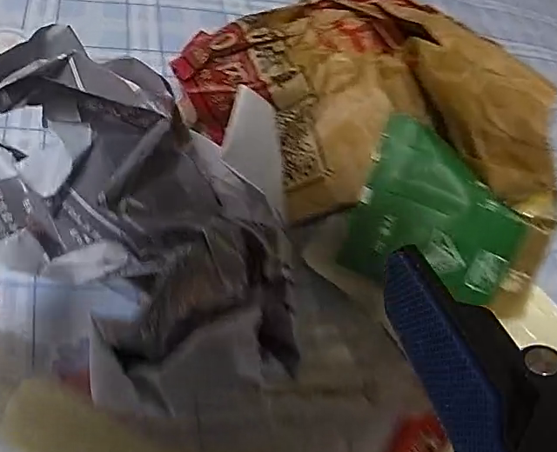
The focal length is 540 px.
Determine whether the point at [190, 198] is positioned farther from the camera than the point at [137, 13]. no
dist the point at [498, 269] to the point at [137, 13]? 0.203 metres
What distance is the point at [288, 181] from the camera at? 0.190 metres
How far is the point at [266, 282] from where the picture was taken? 0.120 metres
Give the 3D distance separating the point at [405, 367] and the point at [266, 282]. 0.103 metres
Tell me the distance from the viewpoint to the point at [344, 21]. 0.198 metres
The point at [498, 269] — depth? 0.177 metres
how far apart the point at [288, 181] and the point at [344, 21] 0.068 metres
